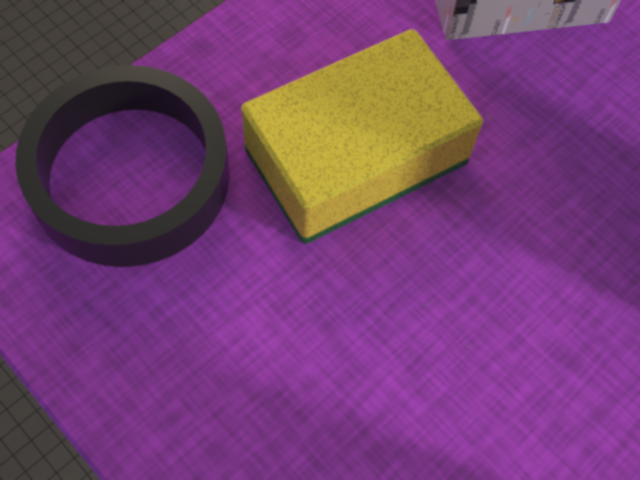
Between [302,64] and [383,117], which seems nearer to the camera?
[383,117]

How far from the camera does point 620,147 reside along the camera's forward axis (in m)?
0.429

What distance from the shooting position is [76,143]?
0.419 m

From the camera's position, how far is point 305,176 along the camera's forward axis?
0.371m

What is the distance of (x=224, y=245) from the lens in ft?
1.307

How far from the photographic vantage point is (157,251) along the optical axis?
1.263 feet

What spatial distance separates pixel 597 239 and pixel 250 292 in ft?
0.539

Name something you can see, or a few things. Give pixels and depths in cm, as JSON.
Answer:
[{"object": "sponge", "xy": [359, 134], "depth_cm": 38.1}]

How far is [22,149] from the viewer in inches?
15.31

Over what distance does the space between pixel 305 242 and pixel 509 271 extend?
0.311ft

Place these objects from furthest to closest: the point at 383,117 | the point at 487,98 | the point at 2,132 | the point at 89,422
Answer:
1. the point at 2,132
2. the point at 487,98
3. the point at 383,117
4. the point at 89,422

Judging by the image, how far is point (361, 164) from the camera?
1.230ft

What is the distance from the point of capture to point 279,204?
0.404 meters

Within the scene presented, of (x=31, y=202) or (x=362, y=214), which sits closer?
(x=31, y=202)

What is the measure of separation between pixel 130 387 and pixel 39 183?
9.9 centimetres

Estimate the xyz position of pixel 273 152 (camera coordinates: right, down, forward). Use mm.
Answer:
(-20, -38, 377)

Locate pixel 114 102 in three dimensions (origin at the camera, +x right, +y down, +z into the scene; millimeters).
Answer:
(-100, -67, 420)

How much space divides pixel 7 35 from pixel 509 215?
4.207 ft
